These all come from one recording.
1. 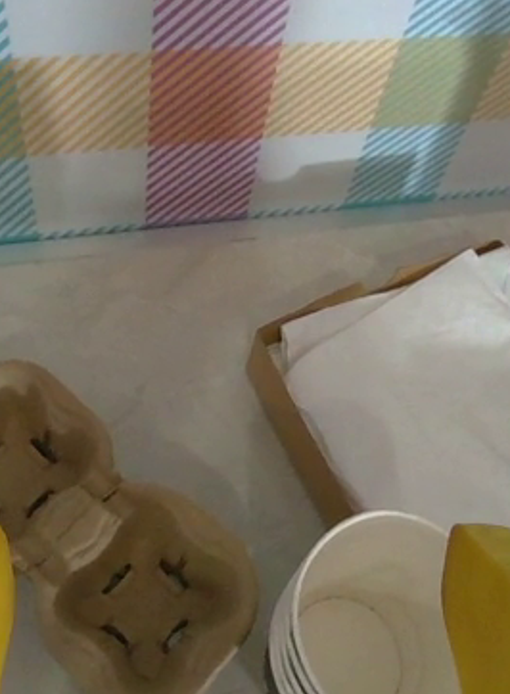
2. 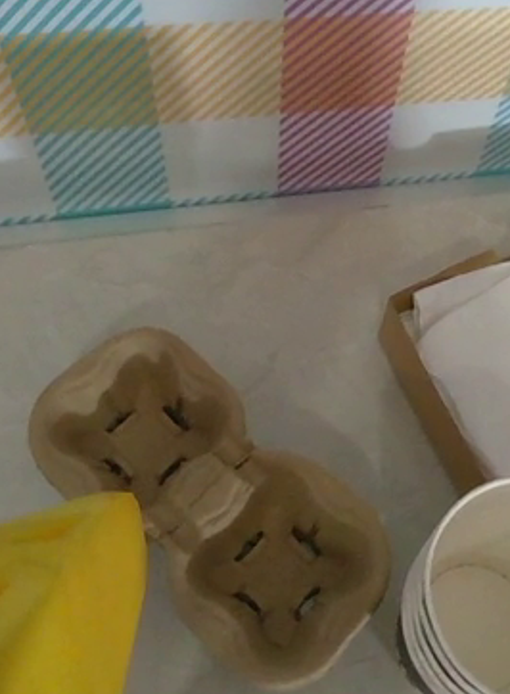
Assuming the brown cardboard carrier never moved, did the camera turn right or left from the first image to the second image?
left

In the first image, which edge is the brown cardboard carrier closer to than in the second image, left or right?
left

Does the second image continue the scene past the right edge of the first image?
no

